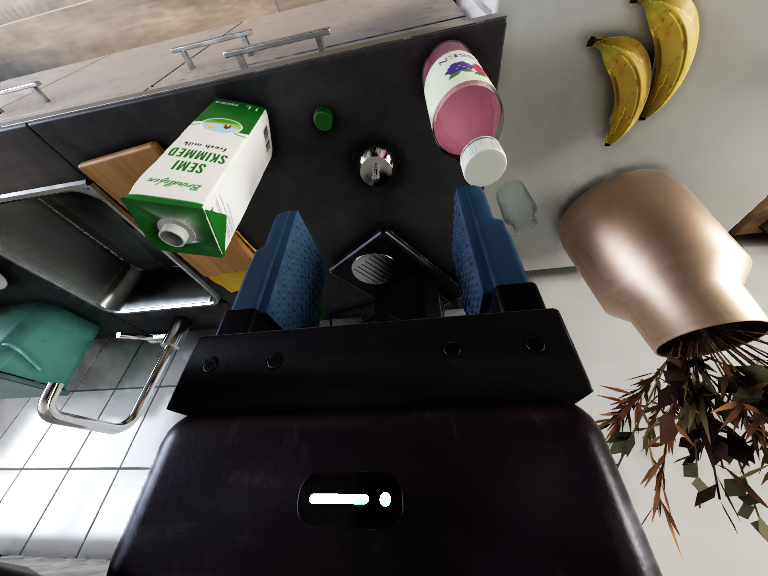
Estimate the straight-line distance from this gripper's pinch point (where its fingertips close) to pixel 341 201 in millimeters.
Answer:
403

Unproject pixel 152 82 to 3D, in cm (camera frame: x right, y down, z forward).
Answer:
(-46.3, -41.1, 55.1)

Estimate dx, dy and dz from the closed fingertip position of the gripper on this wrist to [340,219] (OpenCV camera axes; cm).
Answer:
(-8.3, -10.7, 40.6)

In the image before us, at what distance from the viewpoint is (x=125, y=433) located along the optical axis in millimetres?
735

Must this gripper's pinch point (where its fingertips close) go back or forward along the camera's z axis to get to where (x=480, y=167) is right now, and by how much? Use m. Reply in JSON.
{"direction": "forward", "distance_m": 0.082}

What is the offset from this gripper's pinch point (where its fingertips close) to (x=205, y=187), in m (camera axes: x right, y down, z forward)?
(-0.170, -0.070, 0.134)

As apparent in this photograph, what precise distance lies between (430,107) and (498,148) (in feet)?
0.371

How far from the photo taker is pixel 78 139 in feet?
1.365

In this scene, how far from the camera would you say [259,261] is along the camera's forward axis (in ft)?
0.332

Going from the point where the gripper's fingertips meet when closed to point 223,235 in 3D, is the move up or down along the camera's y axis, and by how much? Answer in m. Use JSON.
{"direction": "up", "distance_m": 0.029}

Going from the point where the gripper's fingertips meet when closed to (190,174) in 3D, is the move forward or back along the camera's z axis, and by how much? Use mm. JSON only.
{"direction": "forward", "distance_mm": 140}

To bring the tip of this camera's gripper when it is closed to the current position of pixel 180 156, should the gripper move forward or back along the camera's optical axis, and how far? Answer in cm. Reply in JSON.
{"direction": "forward", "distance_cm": 15.4}

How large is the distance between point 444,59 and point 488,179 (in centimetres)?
16.7

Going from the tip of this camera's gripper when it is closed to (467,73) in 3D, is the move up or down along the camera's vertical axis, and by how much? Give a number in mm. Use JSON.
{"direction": "up", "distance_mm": 167}

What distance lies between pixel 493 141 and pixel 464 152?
0.022 m

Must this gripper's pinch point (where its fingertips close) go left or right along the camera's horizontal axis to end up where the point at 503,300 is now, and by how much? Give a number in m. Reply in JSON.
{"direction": "right", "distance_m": 0.033}

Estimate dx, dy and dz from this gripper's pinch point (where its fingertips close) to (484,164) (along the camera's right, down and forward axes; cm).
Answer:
(7.8, -6.8, 8.0)

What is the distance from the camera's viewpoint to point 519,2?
346 mm

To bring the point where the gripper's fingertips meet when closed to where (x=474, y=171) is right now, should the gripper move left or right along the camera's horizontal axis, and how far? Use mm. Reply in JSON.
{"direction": "right", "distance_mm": 71}

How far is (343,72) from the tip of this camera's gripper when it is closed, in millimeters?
333
